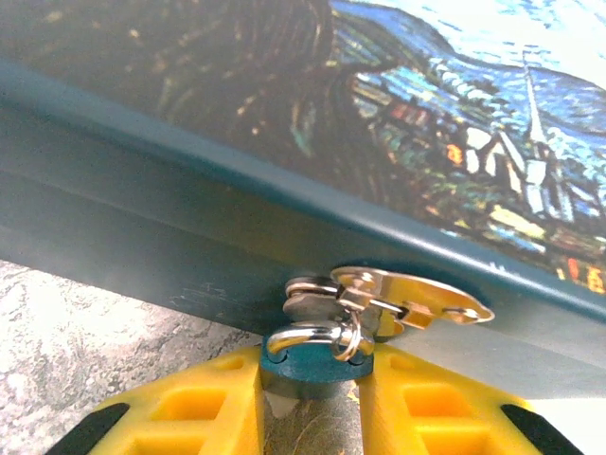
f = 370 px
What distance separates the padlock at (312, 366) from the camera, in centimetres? In camera coordinates, the padlock at (312, 366) has a depth of 7.4 cm.
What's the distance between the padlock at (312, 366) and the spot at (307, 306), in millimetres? The spot at (307, 306) lies at a distance from the padlock at (312, 366) of about 16 mm.
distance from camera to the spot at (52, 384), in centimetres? The range from the camera to the spot at (52, 384) is 8.3 cm.
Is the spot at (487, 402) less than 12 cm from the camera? Yes
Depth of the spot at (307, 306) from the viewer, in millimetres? Seen from the camera, the spot at (307, 306) lies at a depth of 67 mm.
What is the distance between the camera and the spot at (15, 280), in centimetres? The spot at (15, 280) lies at roughly 8.9 cm from the camera.
